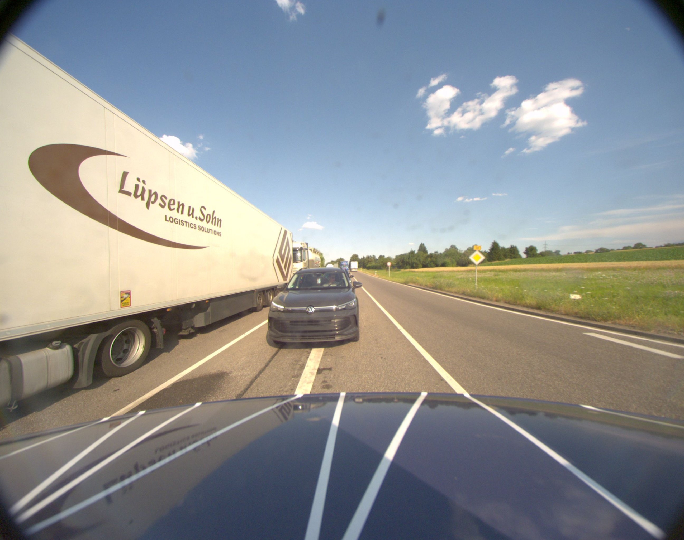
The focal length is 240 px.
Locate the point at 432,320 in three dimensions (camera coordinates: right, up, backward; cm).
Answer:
(279, -149, -748)

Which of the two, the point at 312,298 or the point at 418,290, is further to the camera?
the point at 418,290

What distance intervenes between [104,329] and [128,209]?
71.1 inches

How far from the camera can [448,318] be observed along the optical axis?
25.5ft

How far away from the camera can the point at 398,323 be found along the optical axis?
720cm

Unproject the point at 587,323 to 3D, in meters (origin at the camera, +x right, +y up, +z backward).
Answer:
(6.38, -1.33, -6.27)

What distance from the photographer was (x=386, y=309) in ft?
31.4

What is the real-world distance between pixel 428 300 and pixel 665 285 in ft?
31.0

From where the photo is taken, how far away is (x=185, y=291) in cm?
500

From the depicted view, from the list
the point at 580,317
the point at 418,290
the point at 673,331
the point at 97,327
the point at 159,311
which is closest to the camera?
the point at 97,327

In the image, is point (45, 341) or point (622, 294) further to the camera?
point (622, 294)

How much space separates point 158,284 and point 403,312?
7.46m

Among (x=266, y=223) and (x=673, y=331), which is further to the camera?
(x=266, y=223)

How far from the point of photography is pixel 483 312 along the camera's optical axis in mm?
8501

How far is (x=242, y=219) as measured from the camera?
25.3ft

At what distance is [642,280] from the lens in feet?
38.6

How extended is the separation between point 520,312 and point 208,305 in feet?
30.9

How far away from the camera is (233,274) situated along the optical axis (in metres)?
7.11

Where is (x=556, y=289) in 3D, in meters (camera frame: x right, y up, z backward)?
(10.73, -0.86, -12.07)

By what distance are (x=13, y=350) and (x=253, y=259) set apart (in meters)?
6.33

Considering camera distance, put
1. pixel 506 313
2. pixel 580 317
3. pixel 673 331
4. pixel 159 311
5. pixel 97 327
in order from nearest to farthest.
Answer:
pixel 97 327, pixel 159 311, pixel 673 331, pixel 580 317, pixel 506 313

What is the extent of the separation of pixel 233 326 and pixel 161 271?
11.6 ft

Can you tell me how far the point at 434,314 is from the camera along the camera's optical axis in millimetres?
8448
